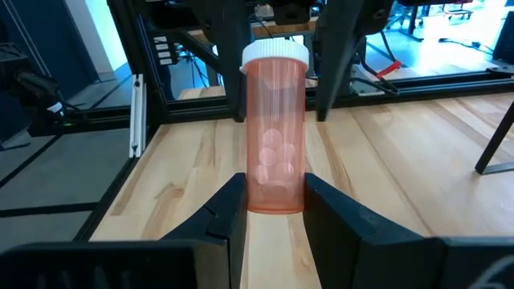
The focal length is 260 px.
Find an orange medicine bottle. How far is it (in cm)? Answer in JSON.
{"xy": [274, 144], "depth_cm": 9.2}
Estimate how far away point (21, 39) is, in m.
2.62
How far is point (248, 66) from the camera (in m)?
0.10
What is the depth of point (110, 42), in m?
3.69
